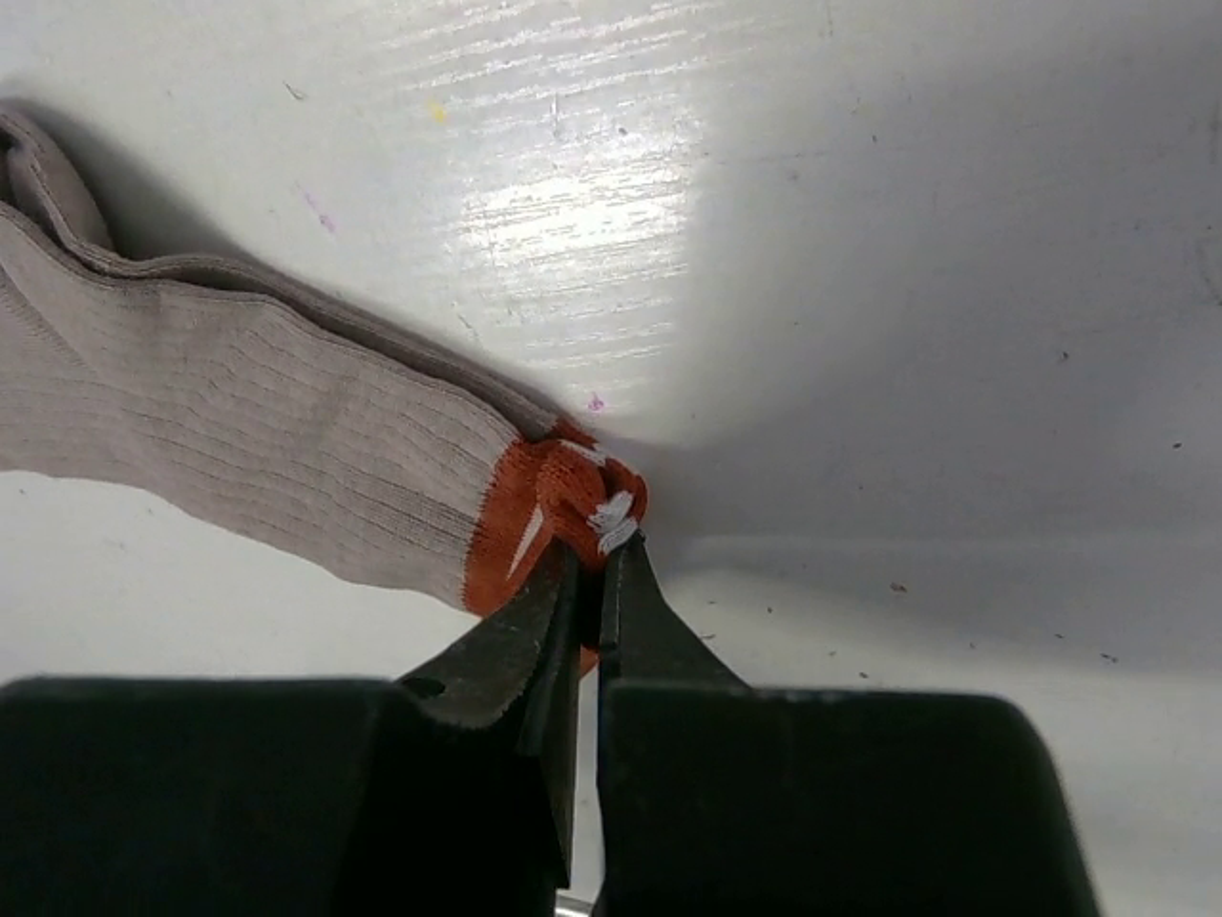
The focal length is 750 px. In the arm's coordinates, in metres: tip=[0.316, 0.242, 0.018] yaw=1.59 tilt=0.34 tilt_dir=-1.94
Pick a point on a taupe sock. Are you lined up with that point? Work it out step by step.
Taupe sock: pixel (201, 381)
Where the gripper would land: (612, 520)
Offset right in the image ≈ -0.087 m
Offset up in the image ≈ 0.022 m
Image right, in the arm's axes = (cos(yaw), sin(yaw)) = (cos(1.59), sin(1.59)) = (-0.019, 1.000)
Image up, in the arm's axes = (-sin(yaw), cos(yaw)) = (-1.000, -0.019)
Move = offset right × image right + offset up × image up = -0.087 × (-0.019, 1.000) + 0.022 × (-1.000, -0.019) = (-0.020, -0.087) m
Goal = tip + move = (0.316, 0.242) + (-0.020, -0.087) = (0.296, 0.155) m
Length of the move = √((-0.020)² + (-0.087)²) = 0.089 m
Lined up (within 0.02 m)? 0.089 ≥ 0.02, so no
